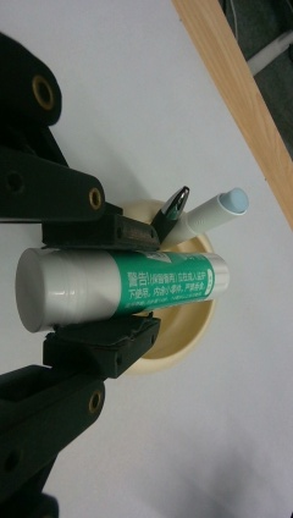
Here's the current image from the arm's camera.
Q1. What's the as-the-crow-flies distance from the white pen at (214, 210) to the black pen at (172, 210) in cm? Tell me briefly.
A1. Roughly 2.2 cm.

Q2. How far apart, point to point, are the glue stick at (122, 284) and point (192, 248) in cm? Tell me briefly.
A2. Around 8.9 cm.

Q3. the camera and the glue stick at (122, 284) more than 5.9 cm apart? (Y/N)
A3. Y

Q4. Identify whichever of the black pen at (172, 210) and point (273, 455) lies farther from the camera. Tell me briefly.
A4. It would be point (273, 455).

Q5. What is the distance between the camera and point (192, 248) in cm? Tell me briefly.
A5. The camera is 16.9 cm from point (192, 248).

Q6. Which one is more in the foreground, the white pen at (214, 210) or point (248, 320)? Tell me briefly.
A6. the white pen at (214, 210)

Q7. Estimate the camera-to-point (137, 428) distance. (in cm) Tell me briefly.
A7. Somewhere near 25.7 cm.

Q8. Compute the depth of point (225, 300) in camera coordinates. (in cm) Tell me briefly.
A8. 31.3 cm.

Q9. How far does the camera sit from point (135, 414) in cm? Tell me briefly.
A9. That's 25.5 cm.

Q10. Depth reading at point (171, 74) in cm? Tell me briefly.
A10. I'd estimate 26.4 cm.

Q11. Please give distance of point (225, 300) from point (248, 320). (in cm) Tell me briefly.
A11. My estimate is 5.1 cm.

